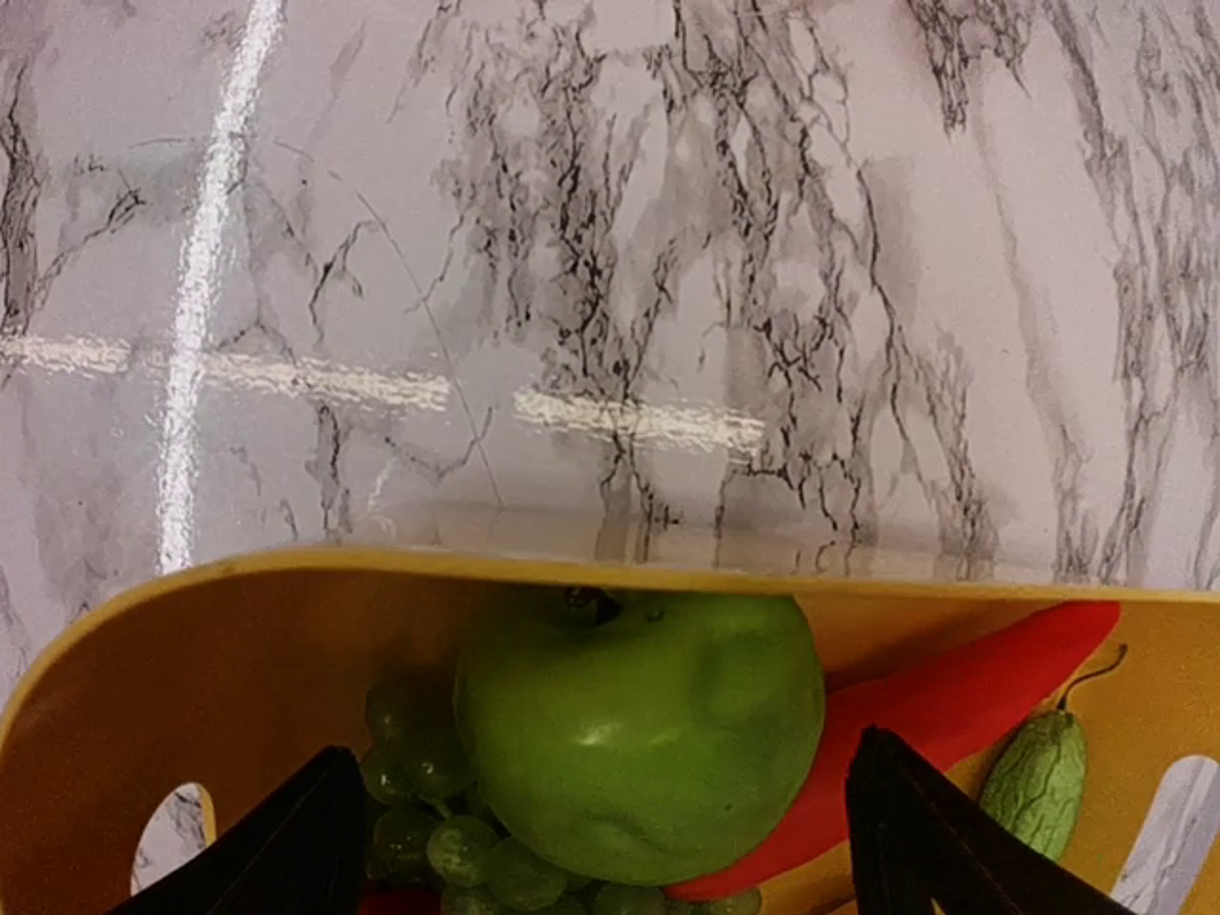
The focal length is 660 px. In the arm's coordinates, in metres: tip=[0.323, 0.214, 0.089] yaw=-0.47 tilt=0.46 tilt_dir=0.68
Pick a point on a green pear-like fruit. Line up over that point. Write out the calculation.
Green pear-like fruit: at (641, 738)
Going straight down, the gripper lands at: (597, 776)
Offset right in the picture ≈ 0.008 m
Offset up in the picture ≈ 0.007 m
Picture right, in the arm's axes = (cos(yaw), sin(yaw)) = (cos(-0.47), sin(-0.47)) = (0.892, -0.453)
Picture up, in the arm's axes = (-sin(yaw), cos(yaw)) = (0.453, 0.892)
Move = offset right · picture right + offset up · picture up = 0.008 · (0.892, -0.453) + 0.007 · (0.453, 0.892) = (0.010, 0.003) m
Goal = tip + move = (0.323, 0.214) + (0.010, 0.003) = (0.333, 0.217) m
Length of the move = √(0.010² + 0.003²) = 0.010 m
Lined up before moving (within 0.02 m)? 0.010 < 0.02, so yes
